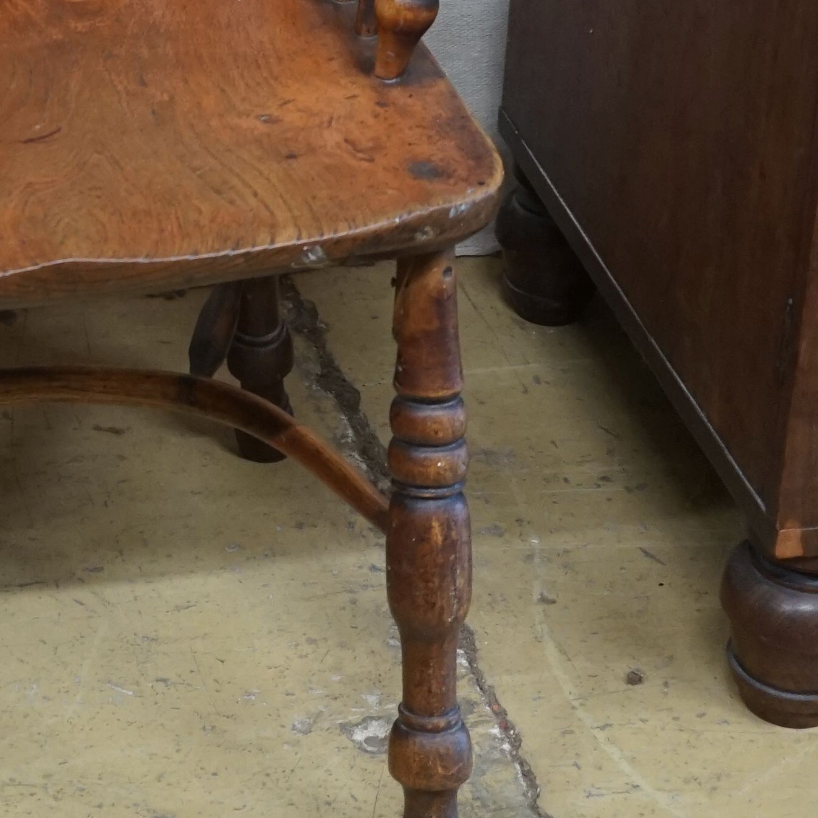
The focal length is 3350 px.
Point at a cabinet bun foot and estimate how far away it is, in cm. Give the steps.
Location: (539, 264)
Opposite edges: (513, 189), (561, 326)
Apparent span = sqrt((561 - 513)**2 + (326 - 189)**2) = 145 px
True span ~ 10.2 cm
Distance = focal length * true span / apparent span = 3350 * 10.2 / 145 = 235.7 cm
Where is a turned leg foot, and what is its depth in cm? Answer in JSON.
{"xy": [429, 589], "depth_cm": 181.2}
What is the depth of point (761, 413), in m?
1.95
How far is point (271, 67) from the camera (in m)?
1.86
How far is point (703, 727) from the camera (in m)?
1.99
